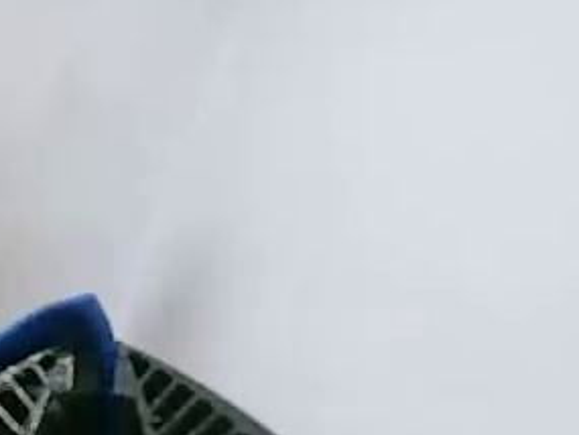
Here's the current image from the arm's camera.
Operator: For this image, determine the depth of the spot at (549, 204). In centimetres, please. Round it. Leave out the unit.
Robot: 76
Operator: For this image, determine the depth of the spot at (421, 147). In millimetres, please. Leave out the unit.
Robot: 913
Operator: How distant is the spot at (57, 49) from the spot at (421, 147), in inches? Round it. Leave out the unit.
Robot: 39
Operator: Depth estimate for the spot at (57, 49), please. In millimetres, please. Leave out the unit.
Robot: 1686
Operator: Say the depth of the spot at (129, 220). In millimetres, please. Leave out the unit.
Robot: 1365
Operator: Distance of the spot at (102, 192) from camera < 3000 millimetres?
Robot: Yes.
